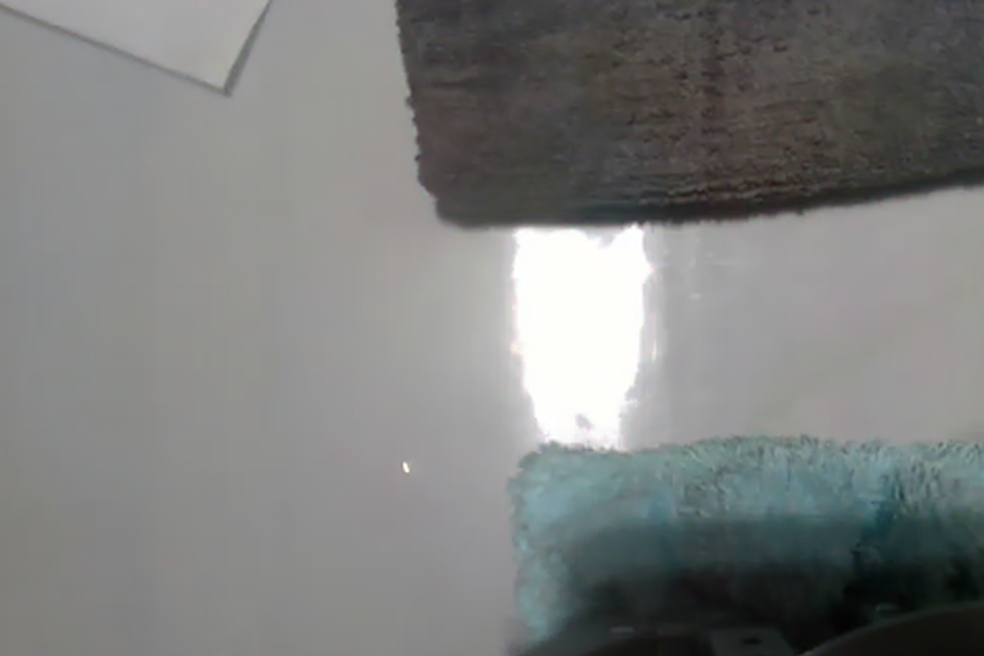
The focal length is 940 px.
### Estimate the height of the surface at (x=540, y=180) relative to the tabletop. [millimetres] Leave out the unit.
31

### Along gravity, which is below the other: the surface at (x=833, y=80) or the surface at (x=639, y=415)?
surface at (x=639, y=415)

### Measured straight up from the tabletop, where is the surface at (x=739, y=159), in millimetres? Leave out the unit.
32

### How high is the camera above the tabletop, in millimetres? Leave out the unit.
298

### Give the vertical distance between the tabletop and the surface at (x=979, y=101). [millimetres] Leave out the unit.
36

